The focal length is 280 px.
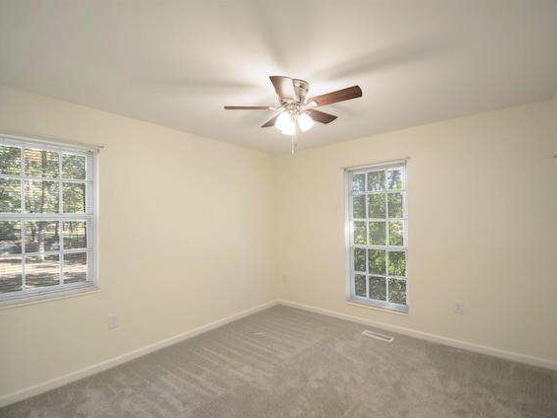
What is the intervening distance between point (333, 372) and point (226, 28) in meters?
2.78

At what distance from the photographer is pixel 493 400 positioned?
2.12 meters

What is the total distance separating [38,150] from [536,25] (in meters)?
3.59

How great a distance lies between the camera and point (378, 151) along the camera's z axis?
358cm

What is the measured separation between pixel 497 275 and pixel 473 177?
101 cm

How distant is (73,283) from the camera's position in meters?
2.52

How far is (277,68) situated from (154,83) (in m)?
0.98

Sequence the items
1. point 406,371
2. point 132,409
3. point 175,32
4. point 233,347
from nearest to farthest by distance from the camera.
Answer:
1. point 175,32
2. point 132,409
3. point 406,371
4. point 233,347

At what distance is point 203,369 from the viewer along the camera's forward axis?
8.51 ft

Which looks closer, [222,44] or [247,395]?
[222,44]

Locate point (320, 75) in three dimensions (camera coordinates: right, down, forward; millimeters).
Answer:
(310, -981, 2056)

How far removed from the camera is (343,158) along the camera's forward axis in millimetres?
3898

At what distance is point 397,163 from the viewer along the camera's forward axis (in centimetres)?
350

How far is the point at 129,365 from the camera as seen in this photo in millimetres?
2691

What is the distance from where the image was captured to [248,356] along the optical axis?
2.83m

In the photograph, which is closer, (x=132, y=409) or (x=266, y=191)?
(x=132, y=409)

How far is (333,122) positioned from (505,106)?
162 cm

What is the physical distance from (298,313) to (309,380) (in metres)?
1.72

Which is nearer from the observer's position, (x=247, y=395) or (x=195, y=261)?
(x=247, y=395)

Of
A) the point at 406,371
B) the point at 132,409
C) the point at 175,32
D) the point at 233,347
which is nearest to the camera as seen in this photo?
the point at 175,32

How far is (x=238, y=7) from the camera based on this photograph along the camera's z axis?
140 centimetres

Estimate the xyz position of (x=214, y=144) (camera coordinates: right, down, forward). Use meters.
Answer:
(-0.86, -0.86, 3.72)

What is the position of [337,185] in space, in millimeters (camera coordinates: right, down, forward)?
(835, -329, 3973)
